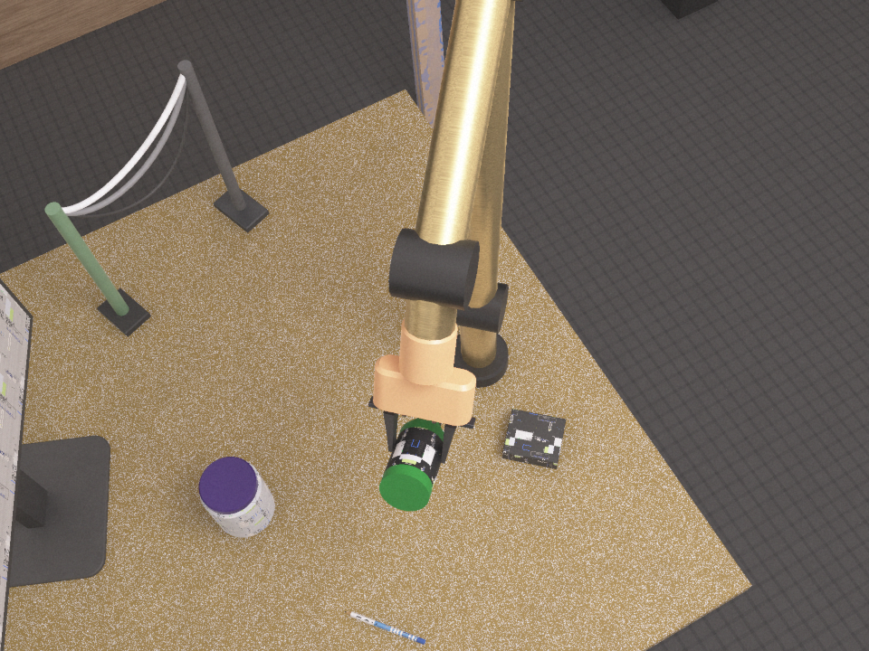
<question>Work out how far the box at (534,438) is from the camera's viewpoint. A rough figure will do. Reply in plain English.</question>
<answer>From the lens, the box at (534,438) is about 149 cm away.</answer>
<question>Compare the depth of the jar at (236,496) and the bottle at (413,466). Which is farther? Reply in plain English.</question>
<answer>Given the jar at (236,496) and the bottle at (413,466), the farther one from the lens is the jar.</answer>
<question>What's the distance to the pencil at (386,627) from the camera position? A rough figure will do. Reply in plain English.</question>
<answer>The camera sees the pencil at (386,627) at a depth of 140 cm.</answer>
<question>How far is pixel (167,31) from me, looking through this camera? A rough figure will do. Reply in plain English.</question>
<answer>In camera coordinates, pixel (167,31) has a depth of 315 cm.</answer>
